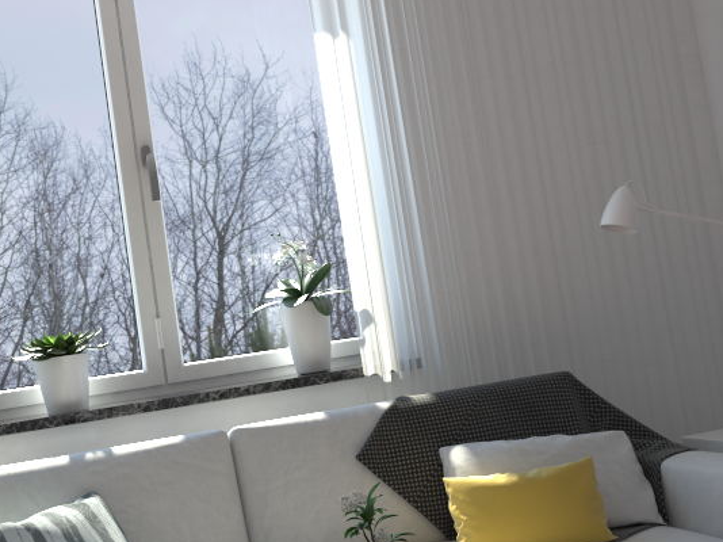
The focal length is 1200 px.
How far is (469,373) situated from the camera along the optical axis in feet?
12.2

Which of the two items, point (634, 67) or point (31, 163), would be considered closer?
point (31, 163)

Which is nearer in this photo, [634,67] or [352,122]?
[352,122]

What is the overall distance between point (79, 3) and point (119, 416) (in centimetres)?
132

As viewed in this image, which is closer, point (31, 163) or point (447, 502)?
point (447, 502)

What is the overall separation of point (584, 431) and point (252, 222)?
1225 millimetres

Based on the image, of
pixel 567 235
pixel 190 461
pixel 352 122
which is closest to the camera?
pixel 190 461

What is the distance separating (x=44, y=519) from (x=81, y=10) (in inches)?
67.1

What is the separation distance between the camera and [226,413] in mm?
3535

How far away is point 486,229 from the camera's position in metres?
3.80

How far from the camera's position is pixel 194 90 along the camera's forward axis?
384cm

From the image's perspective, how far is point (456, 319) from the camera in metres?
3.72

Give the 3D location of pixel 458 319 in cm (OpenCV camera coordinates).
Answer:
(30, 15, 372)

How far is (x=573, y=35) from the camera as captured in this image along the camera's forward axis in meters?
3.93

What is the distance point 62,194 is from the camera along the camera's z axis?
368cm

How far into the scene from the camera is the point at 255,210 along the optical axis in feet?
12.7

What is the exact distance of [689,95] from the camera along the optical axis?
13.7 feet

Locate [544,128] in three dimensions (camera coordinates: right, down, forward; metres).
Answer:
(0.59, -0.46, 3.87)

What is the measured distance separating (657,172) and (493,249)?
25.9 inches

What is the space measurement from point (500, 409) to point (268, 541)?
0.76 m

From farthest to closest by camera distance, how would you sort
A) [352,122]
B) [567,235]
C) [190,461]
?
[567,235] > [352,122] > [190,461]

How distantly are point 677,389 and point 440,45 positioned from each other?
1.34 meters

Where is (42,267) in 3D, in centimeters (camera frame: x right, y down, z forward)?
(-98, -1, 364)
